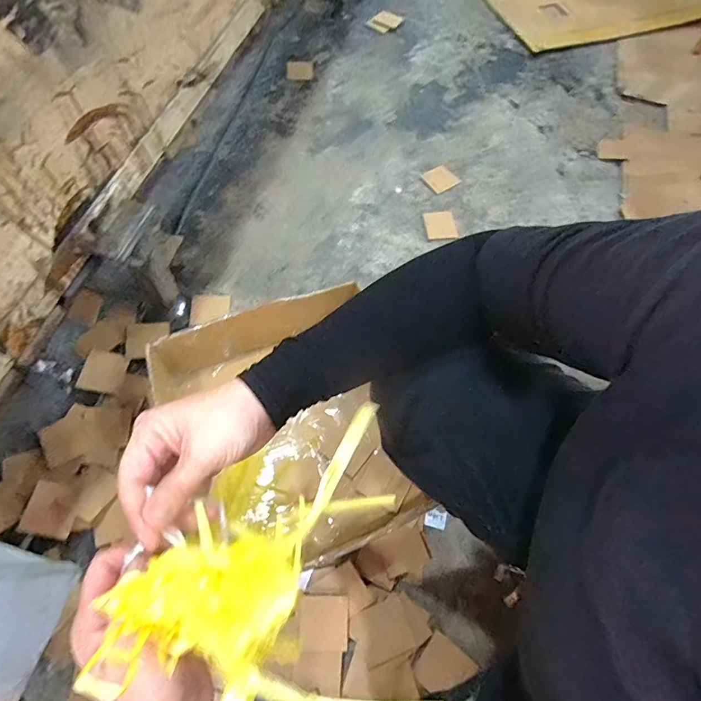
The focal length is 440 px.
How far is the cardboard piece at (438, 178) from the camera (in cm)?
99.7
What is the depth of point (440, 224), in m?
0.95
